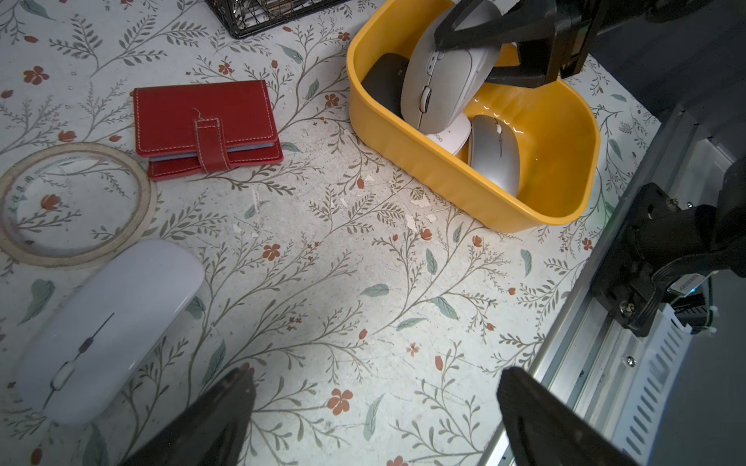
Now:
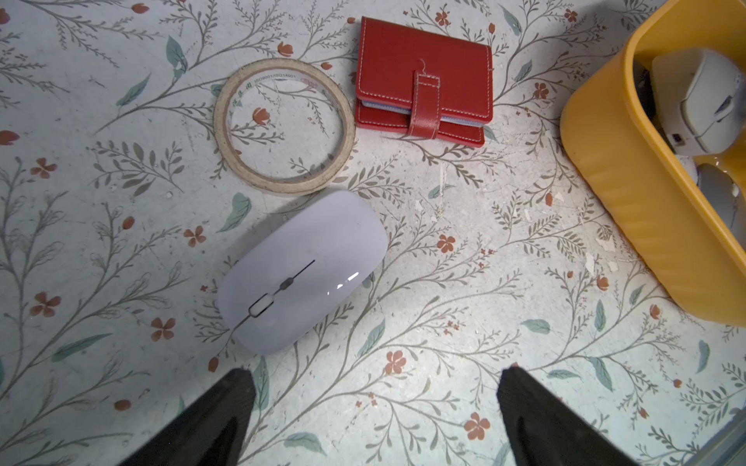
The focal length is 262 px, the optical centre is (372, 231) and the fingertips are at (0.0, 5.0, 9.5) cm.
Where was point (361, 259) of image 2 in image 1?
[169, 295]
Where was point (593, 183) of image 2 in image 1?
[390, 159]
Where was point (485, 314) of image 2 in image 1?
[324, 298]
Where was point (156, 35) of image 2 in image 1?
out of view
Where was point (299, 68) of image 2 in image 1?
[79, 148]
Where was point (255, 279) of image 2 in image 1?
[51, 354]
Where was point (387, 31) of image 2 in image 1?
[159, 94]
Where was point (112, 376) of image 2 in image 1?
out of view
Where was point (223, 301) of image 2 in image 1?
[22, 387]
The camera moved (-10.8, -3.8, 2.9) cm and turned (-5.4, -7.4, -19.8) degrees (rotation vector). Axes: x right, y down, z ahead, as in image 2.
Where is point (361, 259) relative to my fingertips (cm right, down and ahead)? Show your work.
Same point in image 1: (169, 295)
Lens distortion: small
With the camera's turn undone = (169, 295) rotated by (5.4, 7.4, 19.8) degrees = (215, 205)
Shift in x = 215 - 361 = -146 px
Pixels from centre = 215 - 372 = -157 px
Depth = (focal length · move right - pixels from centre · move ahead) / shift = (262 · (-10.8) - (-157) · 2.9) / (-146) = (-2829.6 - (-455.3)) / (-146) = -2374.3 / (-146) = 16.3 cm
Right of the camera = (x - centre x) · depth / focal length = (361 - 372) · 16.3 / 262 = -0.7 cm
Down from the camera = (y - centre y) · depth / focal length = (259 - 231) · 16.3 / 262 = 1.7 cm
Offset = (right, down, depth) - fingertips = (-0.7, 1.7, 16.3) - (0.0, 5.0, 9.5) = (-0.7, -3.3, 6.8) cm
Between the fingers? no
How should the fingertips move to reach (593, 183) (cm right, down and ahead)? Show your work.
Same point in image 1: (390, 159)
Lens distortion: small
With the camera's turn undone = (390, 159) rotated by (5.4, 7.4, 19.8) degrees = (454, 147)
Shift in x = 454 - 593 = -139 px
Pixels from centre = 454 - 372 = 82 px
Depth = (focal length · move right - pixels from centre · move ahead) / shift = (262 · (-10.8) - 82 · 2.9) / (-139) = (-2829.6 - 237.8) / (-139) = -3067.4 / (-139) = 22.1 cm
Right of the camera ≈ 18.7 cm
Down from the camera ≈ -3.9 cm
Offset = (right, down, depth) - fingertips = (18.7, -3.9, 22.1) - (0.0, 5.0, 9.5) = (18.7, -8.9, 12.6) cm
Between the fingers? no
